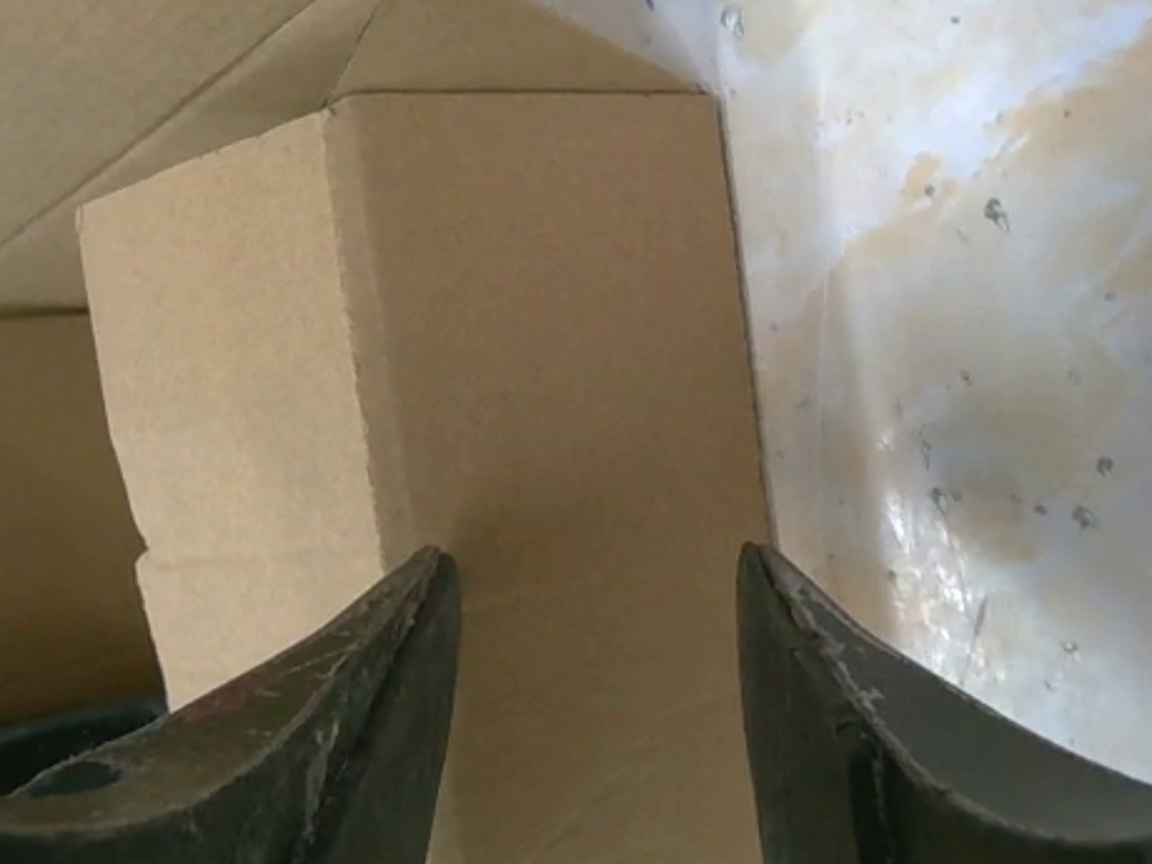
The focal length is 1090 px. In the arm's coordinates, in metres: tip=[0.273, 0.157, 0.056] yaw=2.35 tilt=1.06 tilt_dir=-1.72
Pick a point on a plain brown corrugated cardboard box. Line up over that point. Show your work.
Plain brown corrugated cardboard box: at (464, 316)
Going straight down, the gripper lands at: (733, 537)
Offset right in the image ~ -0.014 m
Offset up in the image ~ 0.034 m
Image right, in the arm's axes = (cos(yaw), sin(yaw)) = (cos(2.35), sin(2.35)) = (-0.703, 0.711)
Image up, in the arm's axes = (-sin(yaw), cos(yaw)) = (-0.711, -0.703)
Move = offset right * image right + offset up * image up = -0.014 * (-0.703, 0.711) + 0.034 * (-0.711, -0.703) = (-0.014, -0.034) m
New position = tip + move = (0.273, 0.157) + (-0.014, -0.034) = (0.259, 0.123) m
Distance to move = sqrt((-0.014)**2 + (-0.034)**2) = 0.037 m
Lined up before moving (within 0.02 m)? 0.037 >= 0.02, so no
